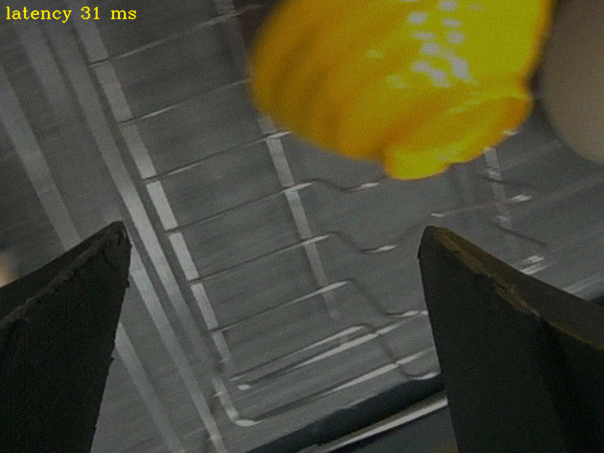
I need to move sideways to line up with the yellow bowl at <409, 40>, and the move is 4.0 centimetres right.
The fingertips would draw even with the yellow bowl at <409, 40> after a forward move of 6.0 centimetres.
